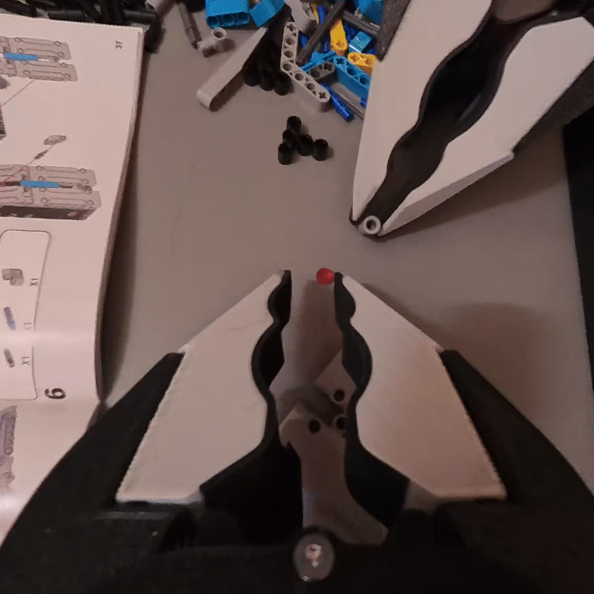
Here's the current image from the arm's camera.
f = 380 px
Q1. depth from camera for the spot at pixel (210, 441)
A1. 2.8 in

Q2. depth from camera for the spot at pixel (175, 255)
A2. 7.0 in

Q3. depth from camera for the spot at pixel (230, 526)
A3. 2.3 in

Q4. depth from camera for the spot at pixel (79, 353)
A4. 6.0 in

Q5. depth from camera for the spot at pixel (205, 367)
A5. 3.5 in

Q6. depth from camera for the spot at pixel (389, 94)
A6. 5.7 in

